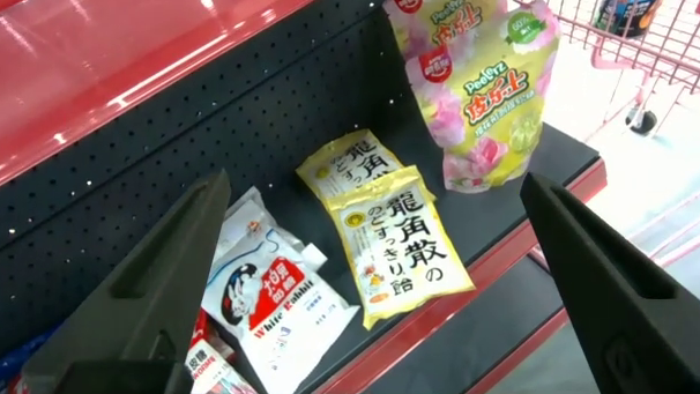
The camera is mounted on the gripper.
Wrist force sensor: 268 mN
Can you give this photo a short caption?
Gripper facing a store shelf
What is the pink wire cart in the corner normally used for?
Carrying shopping
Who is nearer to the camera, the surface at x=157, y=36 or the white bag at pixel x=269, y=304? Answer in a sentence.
Between the white bag at pixel x=269, y=304 and the surface at x=157, y=36, the nearer to the camera turns out to be the surface at x=157, y=36.
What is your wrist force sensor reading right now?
268 mN
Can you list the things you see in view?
I see several packaged bags on a black shelf with red edging, a pink wire cart, and two dark gripper fingers.
